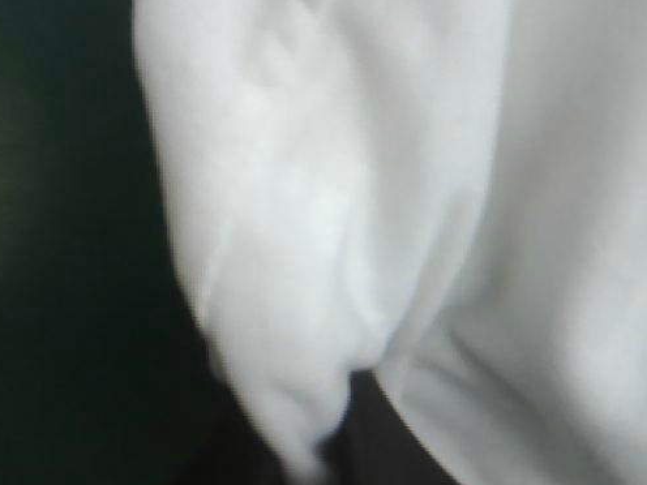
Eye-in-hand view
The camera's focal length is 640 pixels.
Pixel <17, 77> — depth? 10.1cm or so.
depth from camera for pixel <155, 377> 12.1cm or so.
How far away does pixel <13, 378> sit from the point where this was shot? Close to 11.6cm.
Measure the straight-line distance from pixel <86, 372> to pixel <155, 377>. They're about 1.2cm apart.
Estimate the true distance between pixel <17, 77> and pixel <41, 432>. Somewhere around 6.5cm.
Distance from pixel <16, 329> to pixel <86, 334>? About 1.2cm apart.
